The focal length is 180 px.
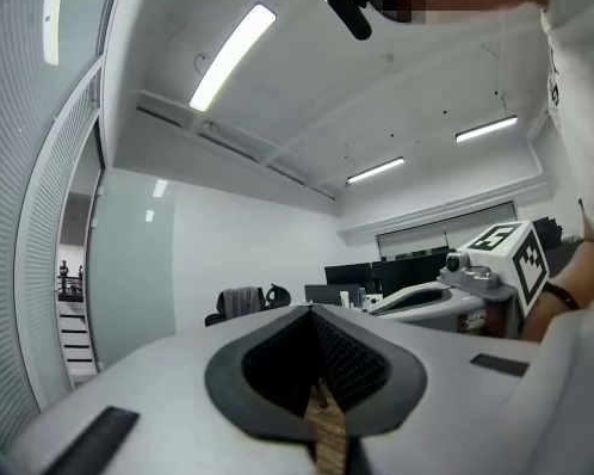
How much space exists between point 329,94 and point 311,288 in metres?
3.014

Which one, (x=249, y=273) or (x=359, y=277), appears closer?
(x=359, y=277)

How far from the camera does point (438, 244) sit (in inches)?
158.77

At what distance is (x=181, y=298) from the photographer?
2157mm

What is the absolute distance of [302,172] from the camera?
458.8 cm

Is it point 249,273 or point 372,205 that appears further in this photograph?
point 372,205

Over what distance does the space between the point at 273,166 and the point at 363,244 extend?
3.505 metres

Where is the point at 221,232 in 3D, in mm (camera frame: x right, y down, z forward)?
(-1217, -70, 2801)

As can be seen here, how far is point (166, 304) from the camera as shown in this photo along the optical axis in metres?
1.994

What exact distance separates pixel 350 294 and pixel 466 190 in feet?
13.001

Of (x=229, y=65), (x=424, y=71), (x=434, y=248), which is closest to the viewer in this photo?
(x=229, y=65)

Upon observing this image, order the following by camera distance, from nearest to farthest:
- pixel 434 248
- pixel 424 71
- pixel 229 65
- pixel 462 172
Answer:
pixel 229 65
pixel 424 71
pixel 462 172
pixel 434 248

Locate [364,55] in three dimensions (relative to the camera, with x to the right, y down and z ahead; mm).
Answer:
(882, -2447, 1606)

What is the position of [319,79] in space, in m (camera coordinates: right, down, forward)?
(0.293, -2.319, 2.041)

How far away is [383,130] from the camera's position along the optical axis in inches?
119.75

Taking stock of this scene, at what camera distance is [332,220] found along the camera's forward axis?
536.6 cm

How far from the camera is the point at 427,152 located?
3.464 meters

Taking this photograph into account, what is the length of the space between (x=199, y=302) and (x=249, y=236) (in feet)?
4.443

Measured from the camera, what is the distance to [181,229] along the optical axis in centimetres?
235.4

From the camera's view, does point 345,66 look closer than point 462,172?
Yes

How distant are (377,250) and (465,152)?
362.5cm

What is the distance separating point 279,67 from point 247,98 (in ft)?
2.453

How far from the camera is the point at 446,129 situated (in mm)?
2643
